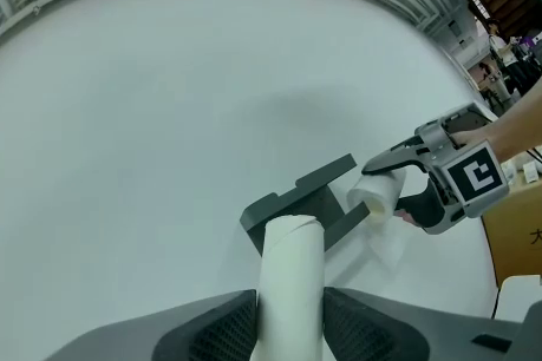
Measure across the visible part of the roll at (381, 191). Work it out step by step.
Real span ≈ 6.2 cm
Edges: (361, 177), (396, 203)
Apparent span = √((396 - 361)² + (203 - 177)²) = 44 px
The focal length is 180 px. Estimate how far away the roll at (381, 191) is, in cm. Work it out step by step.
Distance from the camera = focal length · real span / apparent span = 180 · 6.2 / 44 = 25.4 cm
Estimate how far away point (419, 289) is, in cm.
35.9
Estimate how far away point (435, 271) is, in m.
0.396
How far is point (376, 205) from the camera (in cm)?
24.4
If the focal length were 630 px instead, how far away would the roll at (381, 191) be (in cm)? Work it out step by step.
Distance from the camera = focal length · real span / apparent span = 630 · 6.2 / 44 = 88.8 cm
